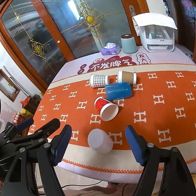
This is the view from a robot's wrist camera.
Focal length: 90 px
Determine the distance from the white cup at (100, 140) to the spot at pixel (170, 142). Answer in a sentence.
As the crow flies, the white cup at (100, 140) to the spot at pixel (170, 142) is 0.241m.
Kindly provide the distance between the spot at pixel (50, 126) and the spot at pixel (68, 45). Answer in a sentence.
Taking depth into account, the spot at pixel (50, 126) and the spot at pixel (68, 45) are 0.926m apart.
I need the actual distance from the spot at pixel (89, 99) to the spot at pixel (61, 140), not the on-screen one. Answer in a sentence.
The vector from the spot at pixel (89, 99) to the spot at pixel (61, 140) has a length of 0.382m.
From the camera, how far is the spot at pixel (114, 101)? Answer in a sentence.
The spot at pixel (114, 101) lies at roughly 0.401m from the camera.
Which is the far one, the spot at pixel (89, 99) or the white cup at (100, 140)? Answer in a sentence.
Comparing the white cup at (100, 140) and the spot at pixel (89, 99), the more distant object is the spot at pixel (89, 99).
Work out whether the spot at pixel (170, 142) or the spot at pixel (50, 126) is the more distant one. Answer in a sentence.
From the camera's viewpoint, the farther of the spot at pixel (170, 142) and the spot at pixel (50, 126) is the spot at pixel (170, 142).
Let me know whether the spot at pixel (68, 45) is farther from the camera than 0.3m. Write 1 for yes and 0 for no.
1
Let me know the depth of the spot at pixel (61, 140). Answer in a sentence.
The spot at pixel (61, 140) appears at a camera distance of 0.081m.
